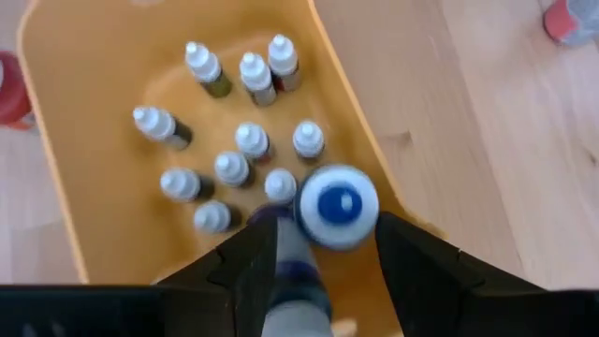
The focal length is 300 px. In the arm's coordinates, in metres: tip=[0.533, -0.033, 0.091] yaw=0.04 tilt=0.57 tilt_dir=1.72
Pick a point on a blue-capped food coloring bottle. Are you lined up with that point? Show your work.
Blue-capped food coloring bottle: pixel (336, 206)
Spot straight below the gripper: (330, 224)
Gap right in the image ~ 0.002 m
Gap up in the image ~ 0.006 m
Image right, in the arm's axes = (cos(yaw), sin(yaw)) = (cos(0.04), sin(0.04)) = (0.999, 0.040)
Image up, in the arm's axes = (-sin(yaw), cos(yaw)) = (-0.040, 0.999)
Move = gap right * image right + gap up * image up = 0.002 * (0.999, 0.040) + 0.006 * (-0.040, 0.999) = (0.002, 0.006) m
Target = tip + move = (0.533, -0.033) + (0.002, 0.006) = (0.535, -0.027) m
Length of the move = sqrt(0.002**2 + 0.006**2) = 0.006 m
Lined up (within 0.02 m)? 0.006 < 0.02, so yes
